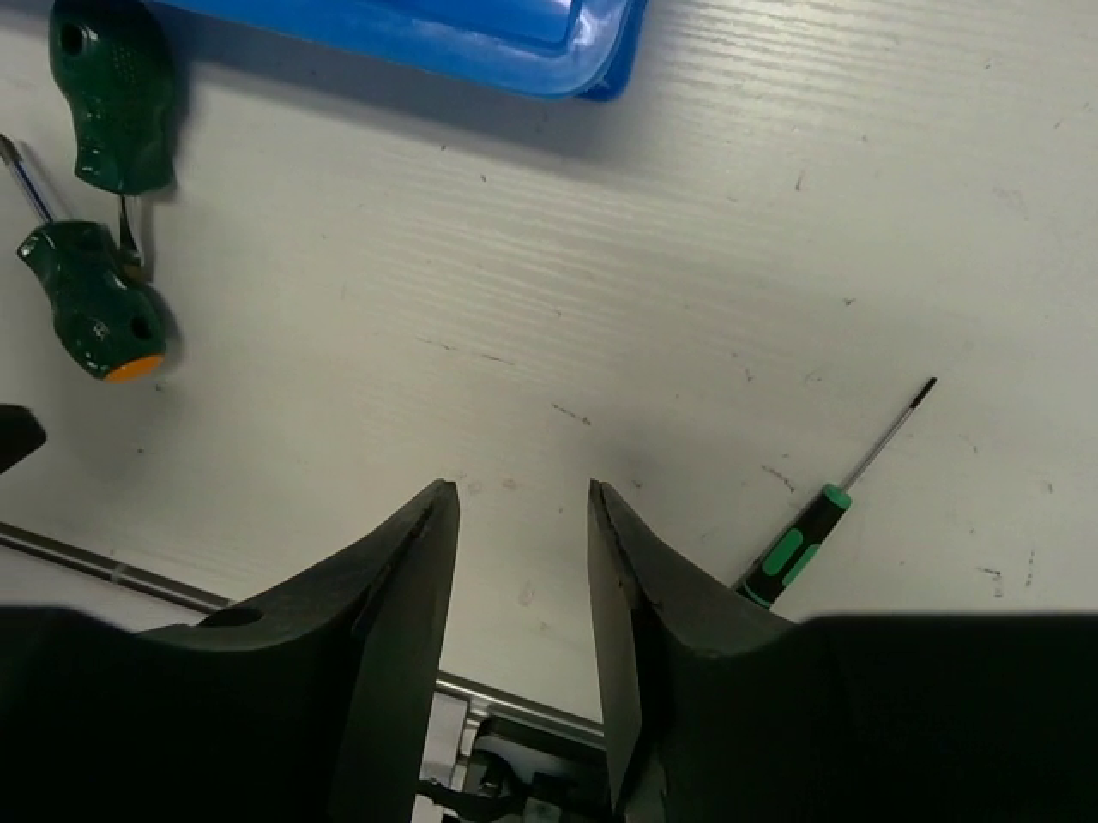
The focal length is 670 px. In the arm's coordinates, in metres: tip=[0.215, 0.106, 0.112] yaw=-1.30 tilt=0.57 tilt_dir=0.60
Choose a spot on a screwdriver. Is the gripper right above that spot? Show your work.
Screwdriver: at (108, 326)
Where the gripper would land: (591, 371)
Gap right in the image ≈ -0.177 m
Gap up in the image ≈ 0.014 m
Image right, in the arm's axes = (cos(yaw), sin(yaw)) = (cos(-1.30), sin(-1.30)) = (0.267, -0.964)
Image up, in the arm's axes = (-sin(yaw), cos(yaw)) = (0.964, 0.267)
Move = gap right × image right + gap up × image up = -0.177 × (0.267, -0.964) + 0.014 × (0.964, 0.267) = (-0.034, 0.174) m
Goal = tip + move = (0.215, 0.106) + (-0.034, 0.174) = (0.181, 0.280) m
Distance to move = √((-0.034)² + 0.174²) = 0.177 m
Lined up (within 0.02 m)? 0.177 ≥ 0.02, so no
